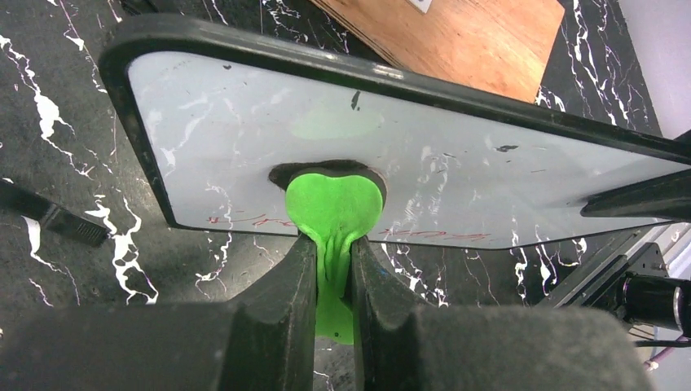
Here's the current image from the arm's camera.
Determine whether the whiteboard @ (456,180) is positioned at a distance of less than 2.9in from the camera. (yes/no)
Answer:
no
how far apart the spot at (666,34) and the whiteboard @ (456,180)
Measure in inches.
Answer:
25.8in
What's the straight distance from the spot at (283,244) over to the spot at (303,344) (inches)?
Answer:
8.3in
How much distance separates the camera from the spot at (406,296) (inches)?
Answer:
3.2in
